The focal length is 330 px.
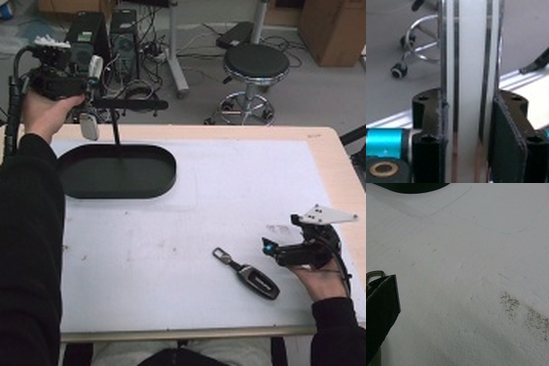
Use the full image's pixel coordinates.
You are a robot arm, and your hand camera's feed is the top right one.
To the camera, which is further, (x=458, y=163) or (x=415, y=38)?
(x=415, y=38)

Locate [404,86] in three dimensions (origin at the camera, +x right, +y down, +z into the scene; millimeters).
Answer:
(-218, -21, 1356)

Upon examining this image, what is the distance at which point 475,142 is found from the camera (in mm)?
96

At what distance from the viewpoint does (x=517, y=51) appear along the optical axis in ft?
5.274

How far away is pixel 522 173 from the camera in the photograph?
78 mm

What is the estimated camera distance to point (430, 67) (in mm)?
1446

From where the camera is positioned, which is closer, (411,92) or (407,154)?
(407,154)

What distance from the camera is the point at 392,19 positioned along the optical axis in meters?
1.684

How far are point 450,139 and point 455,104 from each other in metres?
0.010

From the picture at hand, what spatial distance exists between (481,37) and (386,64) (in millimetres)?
1391

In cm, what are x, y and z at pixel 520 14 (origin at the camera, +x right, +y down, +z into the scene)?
(33.8, -41.5, 183.0)

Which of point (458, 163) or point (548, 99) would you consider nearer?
point (458, 163)

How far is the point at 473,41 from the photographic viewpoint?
90 mm

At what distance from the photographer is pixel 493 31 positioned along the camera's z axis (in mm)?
90

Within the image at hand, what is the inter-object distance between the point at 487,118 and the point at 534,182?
23 millimetres

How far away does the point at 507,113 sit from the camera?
3.51 inches

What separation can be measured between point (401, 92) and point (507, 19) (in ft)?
2.520
